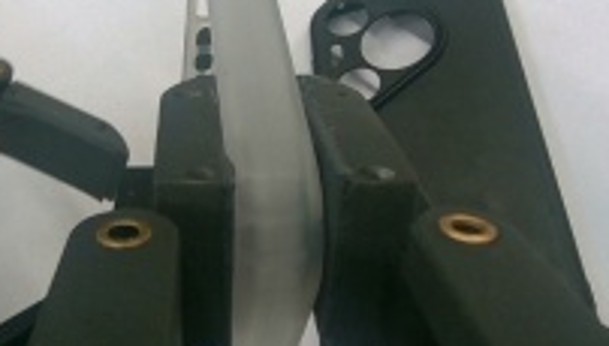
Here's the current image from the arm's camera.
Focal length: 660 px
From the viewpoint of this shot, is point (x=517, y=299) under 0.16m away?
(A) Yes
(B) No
A
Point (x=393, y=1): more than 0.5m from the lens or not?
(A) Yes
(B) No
B
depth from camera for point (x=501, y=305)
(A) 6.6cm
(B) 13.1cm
A
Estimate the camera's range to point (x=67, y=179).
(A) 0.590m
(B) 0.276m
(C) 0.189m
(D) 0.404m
C
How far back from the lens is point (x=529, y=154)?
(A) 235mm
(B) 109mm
A
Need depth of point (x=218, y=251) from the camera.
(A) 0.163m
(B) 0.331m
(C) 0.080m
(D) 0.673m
C
